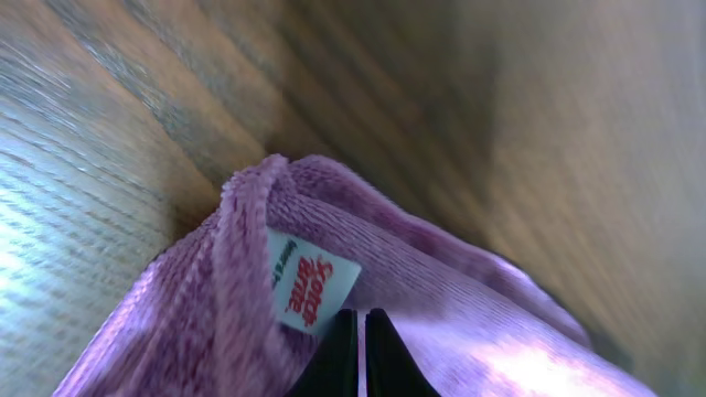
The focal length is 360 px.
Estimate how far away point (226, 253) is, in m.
0.092
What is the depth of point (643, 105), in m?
0.193
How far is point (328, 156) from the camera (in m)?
0.115
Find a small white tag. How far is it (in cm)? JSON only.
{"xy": [314, 276], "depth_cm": 10.4}
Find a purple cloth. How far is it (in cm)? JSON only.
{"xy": [192, 340], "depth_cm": 9.1}
